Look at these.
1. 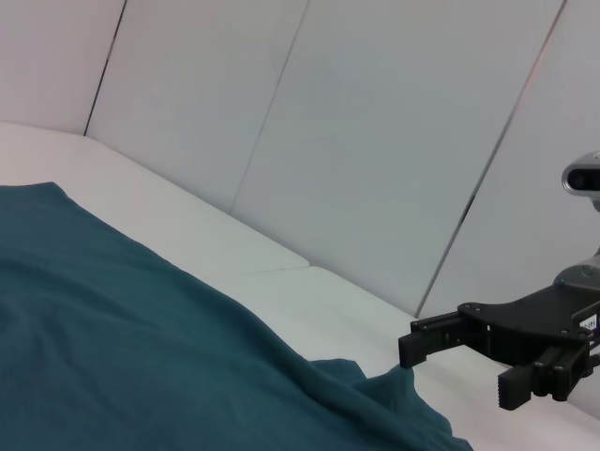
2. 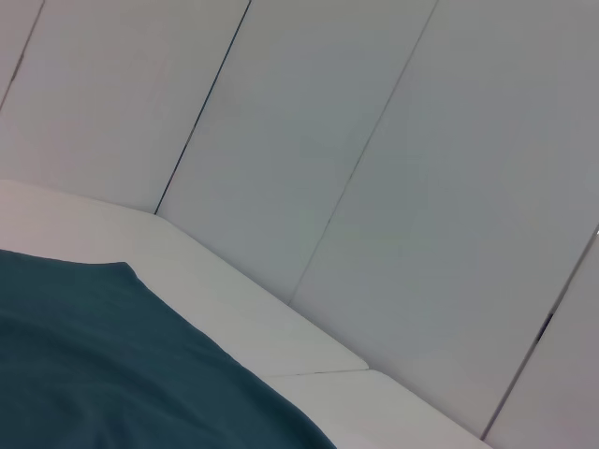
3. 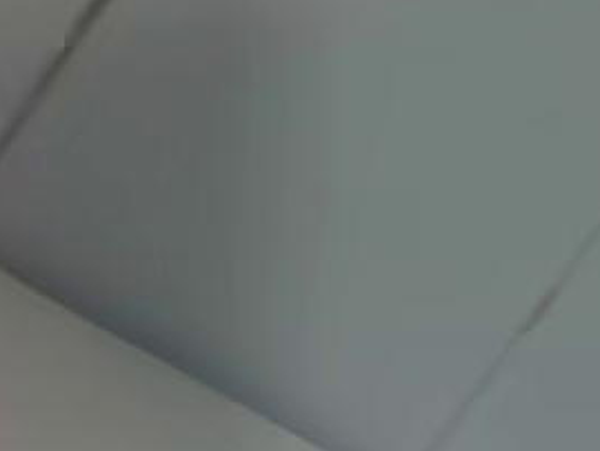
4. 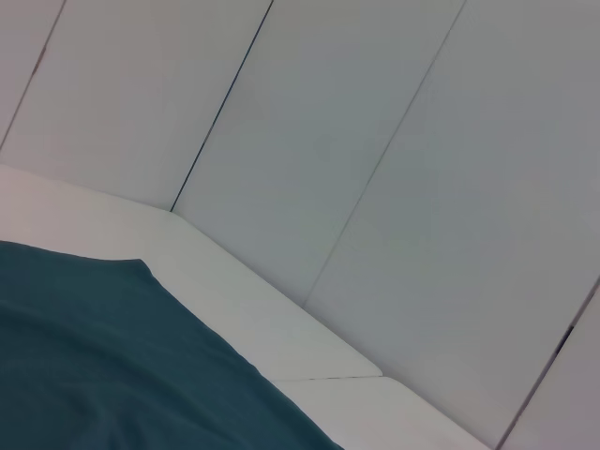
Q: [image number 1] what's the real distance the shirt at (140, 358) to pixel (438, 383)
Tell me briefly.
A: About 14.4 in, straight-line.
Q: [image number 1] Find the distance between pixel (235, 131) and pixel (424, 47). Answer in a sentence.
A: It's about 14.2 in.
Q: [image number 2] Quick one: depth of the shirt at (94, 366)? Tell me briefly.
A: 19.7 in, roughly.
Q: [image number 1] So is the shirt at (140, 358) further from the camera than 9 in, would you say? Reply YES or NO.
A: YES
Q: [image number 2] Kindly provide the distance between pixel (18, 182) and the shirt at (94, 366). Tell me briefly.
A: Roughly 22.6 in.
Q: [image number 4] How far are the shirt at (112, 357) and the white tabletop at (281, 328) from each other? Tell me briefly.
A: Estimated: 14.5 in.
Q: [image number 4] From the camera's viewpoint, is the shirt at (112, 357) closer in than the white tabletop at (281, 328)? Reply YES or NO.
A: YES
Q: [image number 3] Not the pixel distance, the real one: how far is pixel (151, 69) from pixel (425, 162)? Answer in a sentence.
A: It comes to 8.0 in.
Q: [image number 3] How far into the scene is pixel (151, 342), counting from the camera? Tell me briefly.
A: 37.1 in from the camera.
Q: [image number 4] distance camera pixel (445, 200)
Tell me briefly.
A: Around 36.4 in.
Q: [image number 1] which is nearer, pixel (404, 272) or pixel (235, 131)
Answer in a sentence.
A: That's pixel (404, 272).
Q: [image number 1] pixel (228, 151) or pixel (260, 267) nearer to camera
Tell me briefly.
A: Pixel (260, 267).
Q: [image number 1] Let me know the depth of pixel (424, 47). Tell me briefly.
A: 35.2 in.
